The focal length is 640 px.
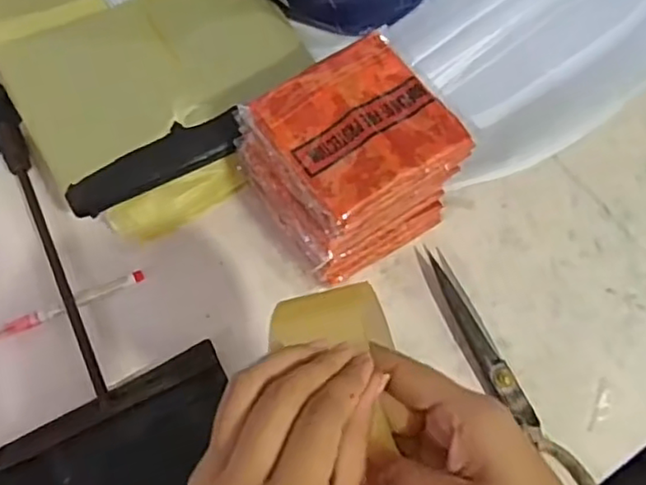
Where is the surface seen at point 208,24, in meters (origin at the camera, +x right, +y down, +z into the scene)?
(-0.112, -0.213, 0.601)

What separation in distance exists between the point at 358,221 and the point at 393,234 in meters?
0.110

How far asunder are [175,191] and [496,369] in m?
0.307

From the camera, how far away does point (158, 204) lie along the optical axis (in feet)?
1.807

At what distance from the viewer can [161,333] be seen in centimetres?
53.8

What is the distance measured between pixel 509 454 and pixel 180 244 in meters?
0.374

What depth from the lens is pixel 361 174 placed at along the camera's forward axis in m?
0.467

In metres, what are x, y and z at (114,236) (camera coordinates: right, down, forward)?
(-0.191, -0.007, 0.570)

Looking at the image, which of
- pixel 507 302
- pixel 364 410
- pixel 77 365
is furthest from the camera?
pixel 507 302

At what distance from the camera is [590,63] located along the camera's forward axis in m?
0.698

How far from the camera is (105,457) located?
1.595ft

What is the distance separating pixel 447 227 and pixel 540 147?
0.142m

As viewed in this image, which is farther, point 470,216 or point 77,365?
point 470,216

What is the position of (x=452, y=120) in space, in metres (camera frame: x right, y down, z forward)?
(0.098, -0.096, 0.500)

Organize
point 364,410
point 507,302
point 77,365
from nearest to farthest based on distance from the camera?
1. point 364,410
2. point 77,365
3. point 507,302

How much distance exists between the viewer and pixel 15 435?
0.491m

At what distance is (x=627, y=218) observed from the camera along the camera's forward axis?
2.060 feet

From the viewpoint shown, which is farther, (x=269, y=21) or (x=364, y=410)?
(x=269, y=21)

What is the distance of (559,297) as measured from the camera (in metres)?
0.592

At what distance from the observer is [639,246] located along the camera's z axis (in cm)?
61.6

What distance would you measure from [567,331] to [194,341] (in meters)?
0.318

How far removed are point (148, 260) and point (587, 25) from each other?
53.1 cm
